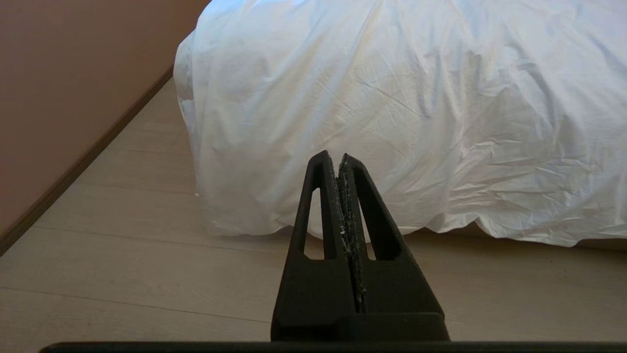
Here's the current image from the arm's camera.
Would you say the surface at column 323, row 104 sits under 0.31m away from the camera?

Nope

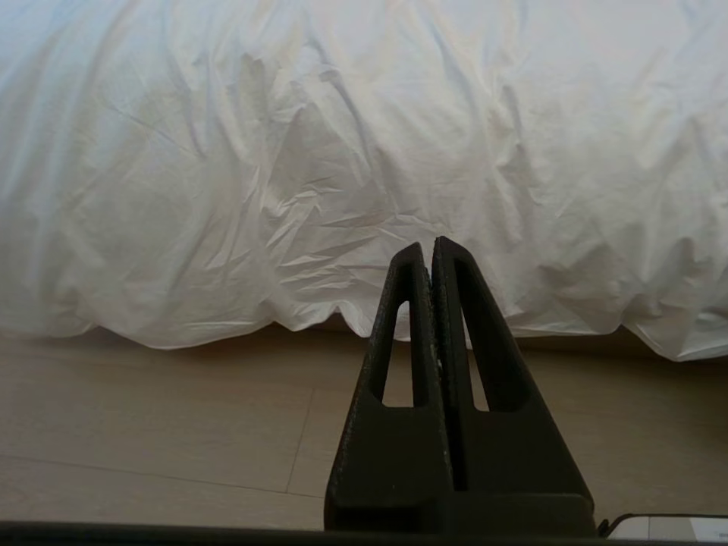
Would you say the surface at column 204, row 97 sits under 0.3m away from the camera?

Nope

